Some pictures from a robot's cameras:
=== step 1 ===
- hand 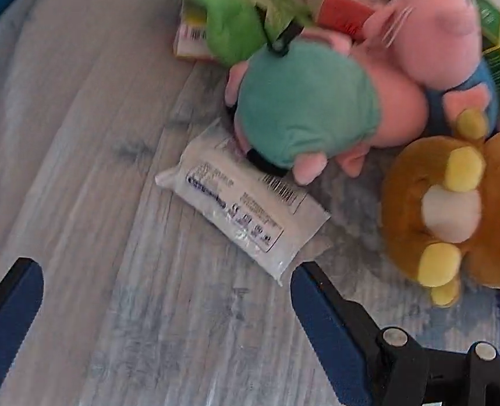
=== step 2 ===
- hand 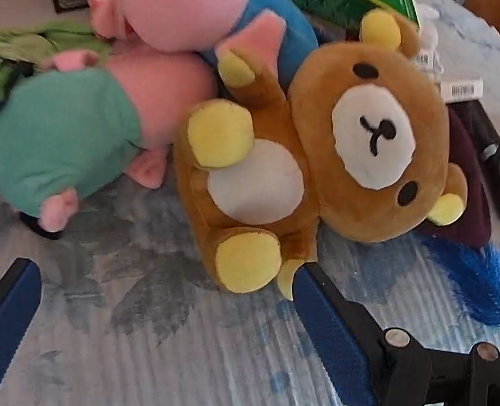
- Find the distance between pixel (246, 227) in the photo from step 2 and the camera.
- Around 7.1 inches.
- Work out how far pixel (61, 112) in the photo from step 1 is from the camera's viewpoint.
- 9.7 inches from the camera.
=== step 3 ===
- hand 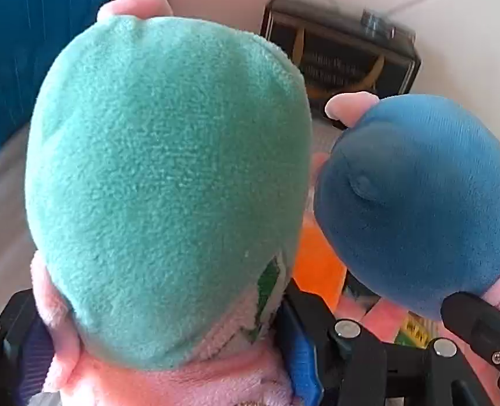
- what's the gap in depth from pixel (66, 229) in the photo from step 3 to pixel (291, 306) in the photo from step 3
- 1.0 inches more distance.
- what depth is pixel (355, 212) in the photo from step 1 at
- It's about 11.4 inches away.
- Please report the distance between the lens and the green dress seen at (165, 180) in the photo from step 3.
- The green dress seen at (165, 180) in the photo from step 3 sits about 2.8 inches away.
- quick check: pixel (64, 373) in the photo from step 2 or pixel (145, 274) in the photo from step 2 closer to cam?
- Looks like pixel (64, 373) in the photo from step 2.
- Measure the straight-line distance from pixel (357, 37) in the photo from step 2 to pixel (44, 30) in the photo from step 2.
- My estimate is 12.8 inches.
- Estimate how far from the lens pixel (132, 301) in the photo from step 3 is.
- I'd say 2.9 inches.
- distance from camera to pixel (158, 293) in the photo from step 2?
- About 8.6 inches.
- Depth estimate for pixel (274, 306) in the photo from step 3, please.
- Roughly 3.7 inches from the viewpoint.
